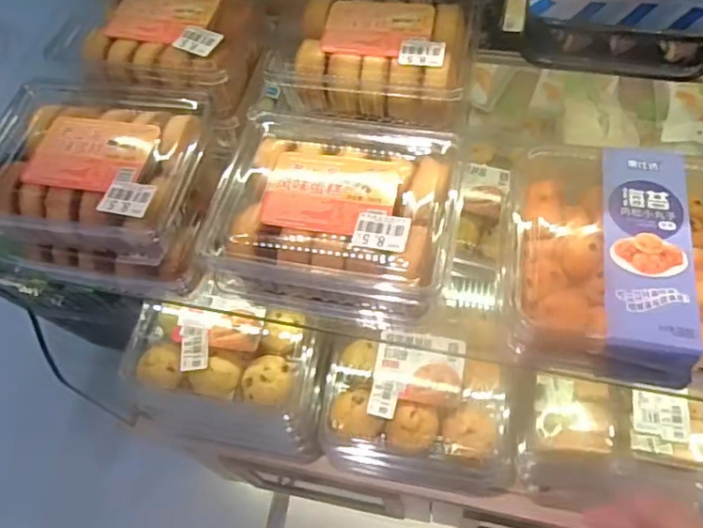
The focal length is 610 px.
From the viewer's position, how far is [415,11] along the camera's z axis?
1.803ft

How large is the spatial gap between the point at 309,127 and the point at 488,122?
58.0 cm

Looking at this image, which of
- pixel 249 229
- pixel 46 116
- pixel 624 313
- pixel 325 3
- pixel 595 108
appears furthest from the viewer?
pixel 595 108

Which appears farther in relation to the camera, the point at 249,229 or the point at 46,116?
the point at 46,116

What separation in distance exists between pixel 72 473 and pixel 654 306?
1515 mm

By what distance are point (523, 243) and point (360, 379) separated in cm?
35.3

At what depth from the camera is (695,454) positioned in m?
0.637

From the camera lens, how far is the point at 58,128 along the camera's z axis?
20.36 inches

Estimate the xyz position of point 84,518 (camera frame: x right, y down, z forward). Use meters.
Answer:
(-0.637, 0.600, 1.558)

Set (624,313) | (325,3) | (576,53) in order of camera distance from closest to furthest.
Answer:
(624,313)
(325,3)
(576,53)

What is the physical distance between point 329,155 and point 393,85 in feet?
0.320

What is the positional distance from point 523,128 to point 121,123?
707 millimetres

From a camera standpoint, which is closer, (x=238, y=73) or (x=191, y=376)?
(x=238, y=73)

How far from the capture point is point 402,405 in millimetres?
705

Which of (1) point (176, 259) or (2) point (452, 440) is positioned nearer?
(1) point (176, 259)

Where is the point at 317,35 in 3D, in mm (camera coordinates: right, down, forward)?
(-31, -212, 552)

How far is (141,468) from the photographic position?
5.228 feet

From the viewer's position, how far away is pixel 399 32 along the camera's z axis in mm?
538

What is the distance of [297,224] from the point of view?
46.0 centimetres

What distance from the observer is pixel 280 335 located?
2.314 ft

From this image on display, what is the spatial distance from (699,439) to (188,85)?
62.7 cm

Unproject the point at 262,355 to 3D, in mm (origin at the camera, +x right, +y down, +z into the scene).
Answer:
(-103, 105, 736)

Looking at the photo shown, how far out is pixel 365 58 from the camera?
532mm
